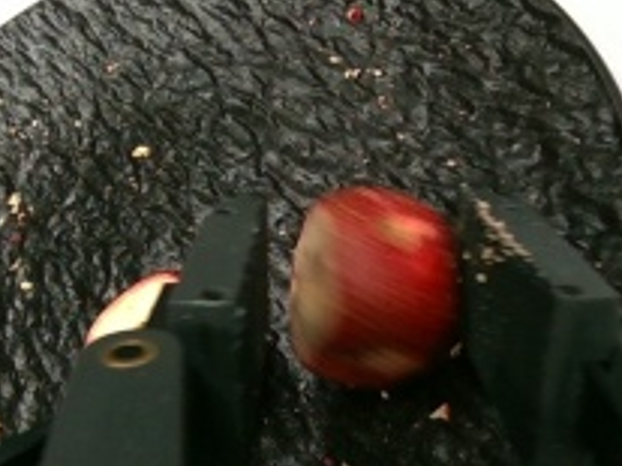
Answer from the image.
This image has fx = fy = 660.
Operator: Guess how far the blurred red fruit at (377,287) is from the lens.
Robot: 8.7 cm.
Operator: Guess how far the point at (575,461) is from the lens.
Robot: 7.4 cm.
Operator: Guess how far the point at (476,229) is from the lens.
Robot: 8.9 cm.
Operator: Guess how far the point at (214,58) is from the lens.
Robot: 17.2 cm.
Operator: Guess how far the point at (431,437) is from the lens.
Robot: 10.1 cm.
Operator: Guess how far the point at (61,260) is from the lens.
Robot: 15.9 cm.
